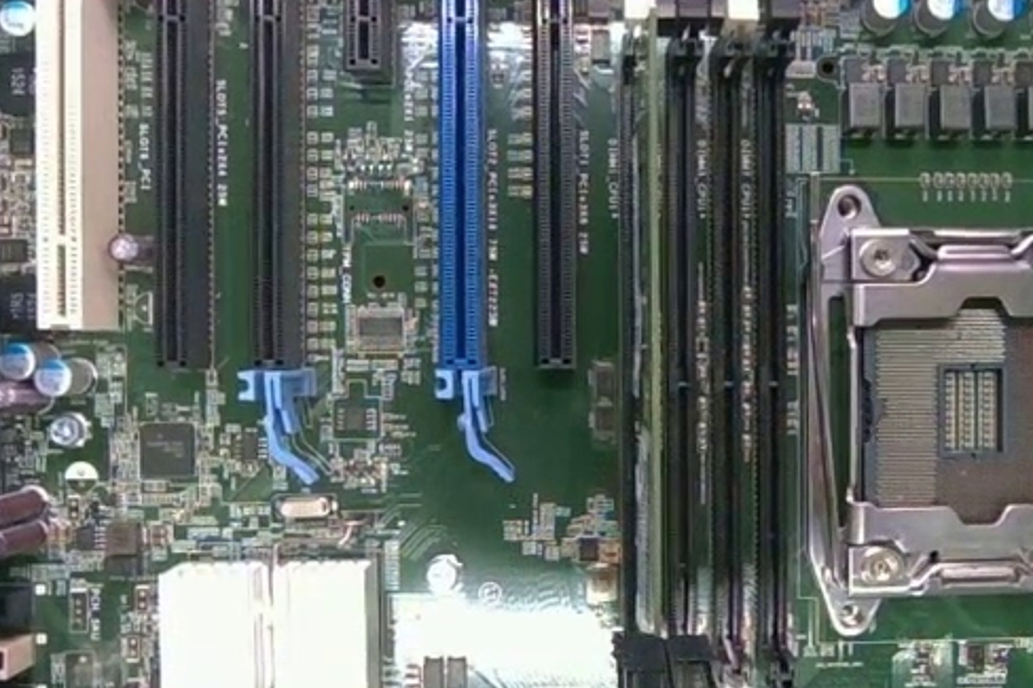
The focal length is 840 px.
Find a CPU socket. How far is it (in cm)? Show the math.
Position in the image: (981, 394)
Edges: (983, 231), (983, 593)
Size in pixels = 593 - 231 = 362 px
Actual size ≈ 8.4 cm
Distance from the camera = focal length * actual size / size in pixels = 840 * 8.4 / 362 = 19.5 cm
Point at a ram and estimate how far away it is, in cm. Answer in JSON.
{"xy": [655, 322], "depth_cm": 19.1}
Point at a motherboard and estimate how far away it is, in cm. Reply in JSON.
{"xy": [479, 555], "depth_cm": 19.0}
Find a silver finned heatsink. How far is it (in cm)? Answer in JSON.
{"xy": [267, 663], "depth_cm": 17.9}
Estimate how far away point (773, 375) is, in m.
0.19
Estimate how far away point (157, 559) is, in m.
0.19
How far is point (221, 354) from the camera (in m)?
0.19
